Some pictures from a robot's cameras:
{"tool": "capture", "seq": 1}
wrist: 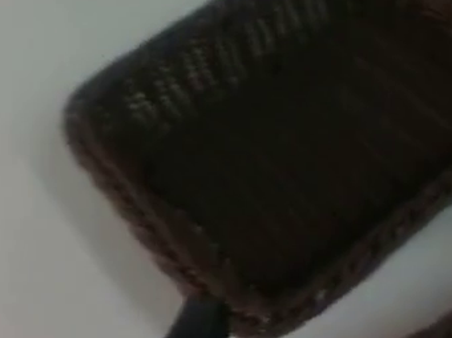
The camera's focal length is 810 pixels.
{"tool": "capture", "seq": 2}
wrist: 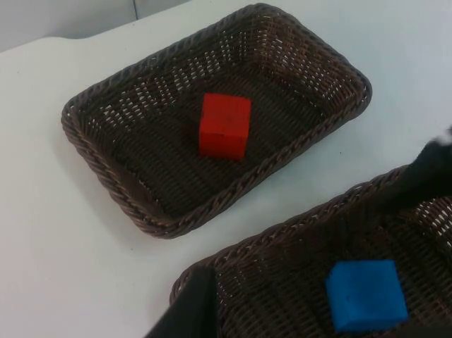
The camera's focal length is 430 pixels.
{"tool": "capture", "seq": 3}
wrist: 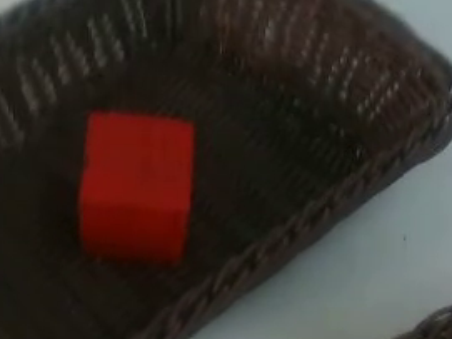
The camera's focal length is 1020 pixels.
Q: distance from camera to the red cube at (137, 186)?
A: ~455 mm
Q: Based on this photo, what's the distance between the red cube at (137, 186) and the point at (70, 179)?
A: ~77 mm
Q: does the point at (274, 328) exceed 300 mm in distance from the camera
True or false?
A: true
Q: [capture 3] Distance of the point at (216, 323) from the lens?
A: ~493 mm
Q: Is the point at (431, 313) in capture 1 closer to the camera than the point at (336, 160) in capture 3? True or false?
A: true
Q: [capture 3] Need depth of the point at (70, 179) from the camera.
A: ~521 mm
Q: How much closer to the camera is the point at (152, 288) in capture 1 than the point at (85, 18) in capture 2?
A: 118 mm
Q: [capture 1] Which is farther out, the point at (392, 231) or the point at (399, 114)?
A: the point at (399, 114)
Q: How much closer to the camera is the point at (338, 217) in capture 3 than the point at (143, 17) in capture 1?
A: 119 mm
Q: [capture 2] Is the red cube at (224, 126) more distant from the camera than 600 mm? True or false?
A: false
